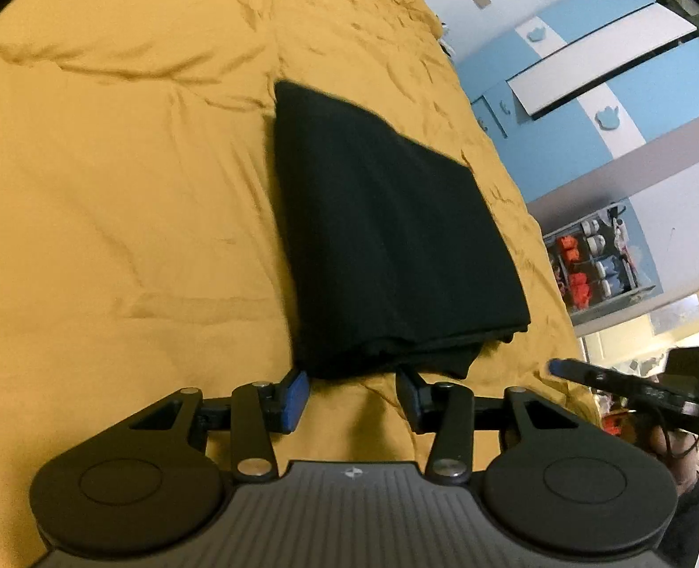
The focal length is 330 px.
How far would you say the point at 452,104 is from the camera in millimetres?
628

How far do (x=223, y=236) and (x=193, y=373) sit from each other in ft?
0.23

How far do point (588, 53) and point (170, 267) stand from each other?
82.56 inches

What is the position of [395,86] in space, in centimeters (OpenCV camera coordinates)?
(6.5, -28.2, 42.2)

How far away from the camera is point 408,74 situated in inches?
18.61

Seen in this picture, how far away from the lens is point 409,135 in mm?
374

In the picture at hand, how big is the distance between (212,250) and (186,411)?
3.73 inches

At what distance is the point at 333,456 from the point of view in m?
0.15

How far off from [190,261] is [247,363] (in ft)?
0.18

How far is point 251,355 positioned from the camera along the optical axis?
0.492 ft

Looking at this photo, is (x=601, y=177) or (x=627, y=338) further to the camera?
(x=627, y=338)

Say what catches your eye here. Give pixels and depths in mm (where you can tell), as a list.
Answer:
- black pants [386, 236]
- mustard-yellow bedspread [130, 196]: 136 mm

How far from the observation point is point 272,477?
0.06 m

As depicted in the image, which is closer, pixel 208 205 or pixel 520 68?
pixel 208 205

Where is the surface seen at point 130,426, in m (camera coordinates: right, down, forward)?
(-0.057, 0.036, 0.068)

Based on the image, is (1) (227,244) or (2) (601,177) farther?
(2) (601,177)

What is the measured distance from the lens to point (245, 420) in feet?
0.26

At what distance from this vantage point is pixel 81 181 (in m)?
0.12
